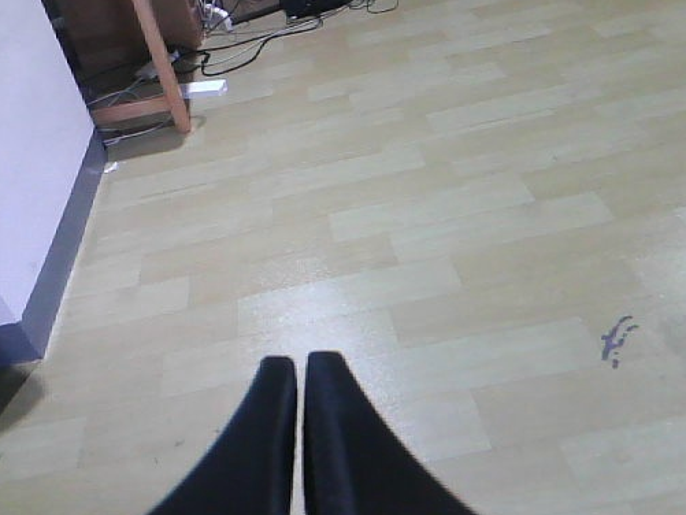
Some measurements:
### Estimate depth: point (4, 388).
I'd say 1390 mm.

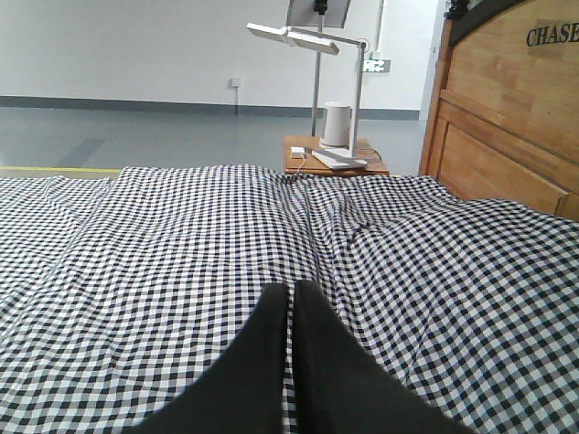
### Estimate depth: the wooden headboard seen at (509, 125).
I'd say 1094 mm.

